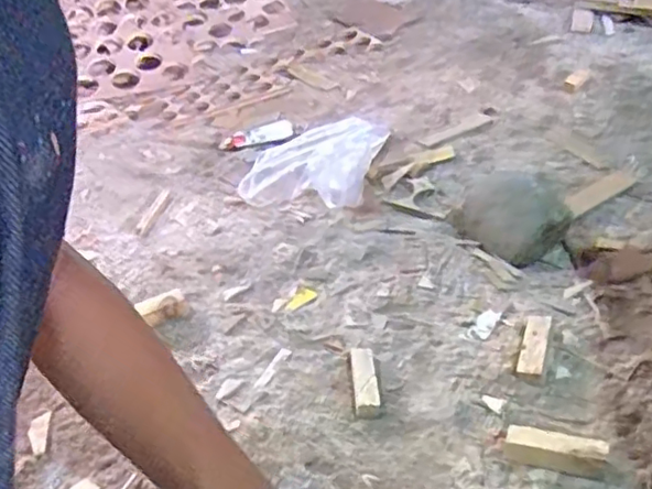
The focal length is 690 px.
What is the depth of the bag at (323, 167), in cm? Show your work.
Endpoints: (237, 191), (390, 132)
True size ≈ 21.9 cm
Size in pixels = √((390 - 237)² + (191 - 132)²) = 164 px
Depth = focal length · true size / size in pixels = 690 · 21.9 / 164 = 92.1 cm
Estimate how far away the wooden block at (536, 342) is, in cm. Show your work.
Endpoints: (539, 315), (528, 376)
True size ≈ 5.8 cm
Size in pixels = √((539 - 528)² + (376 - 315)²) = 62 px
Depth = focal length · true size / size in pixels = 690 · 5.8 / 62 = 64.5 cm
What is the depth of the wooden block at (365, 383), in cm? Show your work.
Endpoints: (362, 348), (369, 417)
True size ≈ 6.5 cm
Size in pixels = √((369 - 362)² + (417 - 348)²) = 69 px
Depth = focal length · true size / size in pixels = 690 · 6.5 / 69 = 65.0 cm
